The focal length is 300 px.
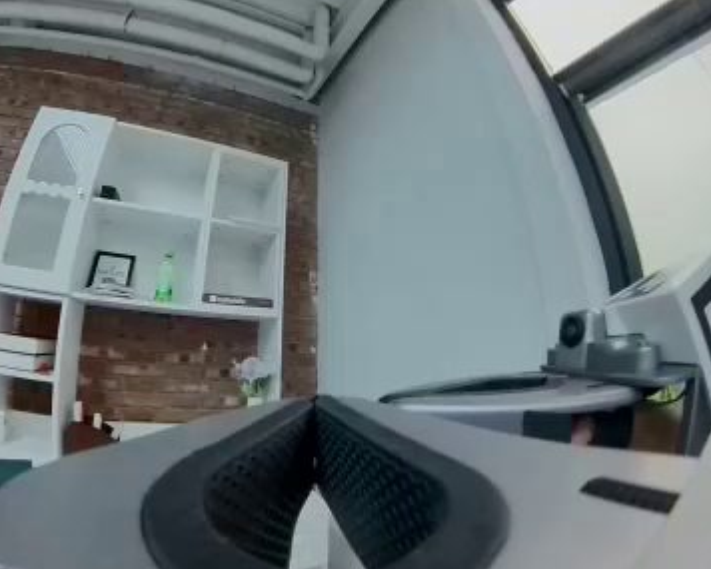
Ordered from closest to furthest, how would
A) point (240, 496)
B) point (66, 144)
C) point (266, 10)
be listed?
point (240, 496) < point (66, 144) < point (266, 10)

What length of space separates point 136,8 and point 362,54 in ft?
3.89

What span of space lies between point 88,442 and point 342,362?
976mm

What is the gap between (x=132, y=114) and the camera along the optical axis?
1.08 metres

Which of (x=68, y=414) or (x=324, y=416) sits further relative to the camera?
(x=68, y=414)

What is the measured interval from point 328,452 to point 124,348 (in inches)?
49.22

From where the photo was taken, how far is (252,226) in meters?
1.04

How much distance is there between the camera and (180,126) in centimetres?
122.3

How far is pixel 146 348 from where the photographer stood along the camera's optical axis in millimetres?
1015

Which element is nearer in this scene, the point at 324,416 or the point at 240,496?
the point at 240,496

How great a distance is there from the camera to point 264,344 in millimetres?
1150

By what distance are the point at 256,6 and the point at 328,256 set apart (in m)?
1.47

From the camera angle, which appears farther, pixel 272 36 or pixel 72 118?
pixel 272 36

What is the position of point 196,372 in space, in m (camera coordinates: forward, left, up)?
(1.117, 0.641, -0.376)

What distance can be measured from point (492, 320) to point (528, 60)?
0.90 meters

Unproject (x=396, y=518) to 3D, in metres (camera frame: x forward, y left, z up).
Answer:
(0.072, -0.013, -0.063)

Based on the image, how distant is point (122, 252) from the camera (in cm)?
95.4

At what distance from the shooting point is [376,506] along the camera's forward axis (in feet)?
0.26

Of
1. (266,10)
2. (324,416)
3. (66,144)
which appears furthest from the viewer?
(266,10)

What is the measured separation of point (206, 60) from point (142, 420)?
5.684ft

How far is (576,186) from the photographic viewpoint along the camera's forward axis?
0.69 meters

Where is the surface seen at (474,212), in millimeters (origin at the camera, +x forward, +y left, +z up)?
(841, -348, 203)

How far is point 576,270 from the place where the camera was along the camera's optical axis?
0.57m
